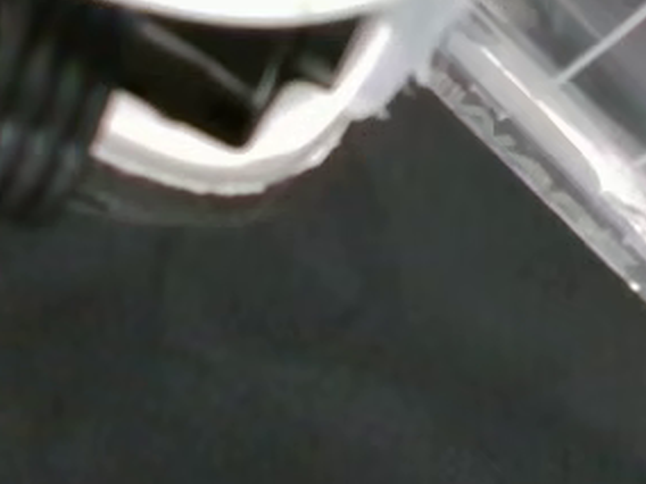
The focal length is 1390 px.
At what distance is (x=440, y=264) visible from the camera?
10.05 inches

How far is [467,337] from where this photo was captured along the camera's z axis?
253mm

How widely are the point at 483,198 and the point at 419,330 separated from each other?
0.029 metres

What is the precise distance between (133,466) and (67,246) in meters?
0.039

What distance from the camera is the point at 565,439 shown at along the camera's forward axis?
0.252m

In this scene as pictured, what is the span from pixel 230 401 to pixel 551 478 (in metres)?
0.060

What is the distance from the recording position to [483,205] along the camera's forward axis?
260 millimetres

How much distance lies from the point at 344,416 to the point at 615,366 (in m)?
0.053

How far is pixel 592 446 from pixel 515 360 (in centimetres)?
2.2

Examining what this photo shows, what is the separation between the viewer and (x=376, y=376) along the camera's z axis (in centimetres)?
24.8

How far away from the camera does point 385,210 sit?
25.6 cm

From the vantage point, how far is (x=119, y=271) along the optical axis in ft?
0.800

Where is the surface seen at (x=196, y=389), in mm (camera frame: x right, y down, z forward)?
(-22, 26, 242)

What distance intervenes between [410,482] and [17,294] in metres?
0.075

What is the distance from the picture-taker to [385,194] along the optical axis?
25.6 cm

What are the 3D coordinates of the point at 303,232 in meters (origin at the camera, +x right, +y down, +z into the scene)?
(-0.003, -0.002, 0.252)

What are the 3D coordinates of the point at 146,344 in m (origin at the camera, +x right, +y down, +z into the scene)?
(-0.030, 0.018, 0.242)

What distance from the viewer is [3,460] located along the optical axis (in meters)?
0.233
